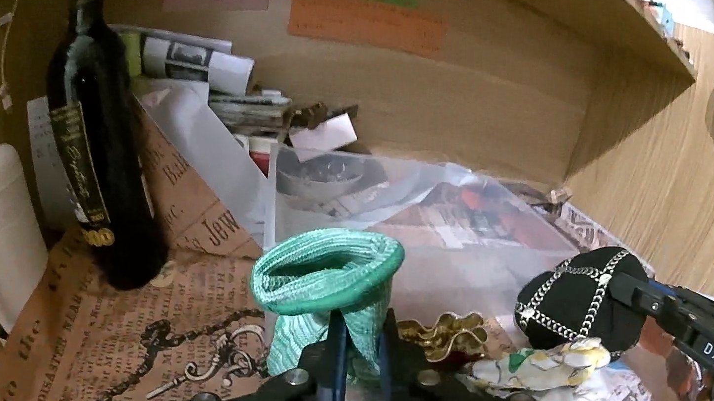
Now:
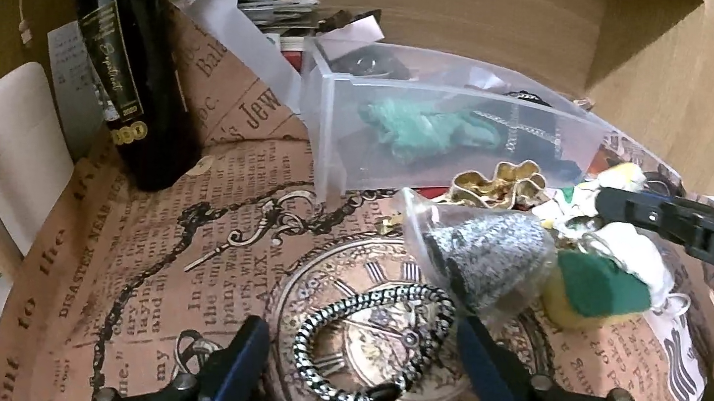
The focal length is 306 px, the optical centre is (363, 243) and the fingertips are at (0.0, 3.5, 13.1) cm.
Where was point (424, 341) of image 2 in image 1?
out of view
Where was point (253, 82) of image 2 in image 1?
[213, 202]
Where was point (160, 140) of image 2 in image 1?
[127, 244]
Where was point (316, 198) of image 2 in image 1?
[266, 336]
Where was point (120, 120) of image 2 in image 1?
[89, 223]
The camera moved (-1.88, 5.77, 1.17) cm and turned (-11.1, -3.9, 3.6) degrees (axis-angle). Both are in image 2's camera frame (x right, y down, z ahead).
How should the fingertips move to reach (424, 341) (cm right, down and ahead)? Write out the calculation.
Match in image 1: out of view, so can't triangulate
Estimated depth ≈ 12.6 cm
Right of the camera ≈ 2.7 cm
Down from the camera ≈ 4.3 cm
From the fingertips = (right, down, depth) - fingertips = (2.7, 4.3, 12.6) - (0.0, 3.5, 13.1) = (2.7, 0.8, -0.5) cm
If I closed now, would that point be between the fingertips? maybe
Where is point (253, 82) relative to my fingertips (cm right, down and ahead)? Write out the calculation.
Match in image 1: (213, 202)
Lens distortion: too large to triangulate
Estimated depth ≈ 20.2 cm
Right of the camera ≈ -8.5 cm
Down from the camera ≈ -12.4 cm
From the fingertips = (right, down, depth) - fingertips = (-8.5, -12.4, 20.2) - (0.0, 3.5, 13.1) = (-8.5, -15.9, 7.1) cm
If I closed now, would that point be between the fingertips? no
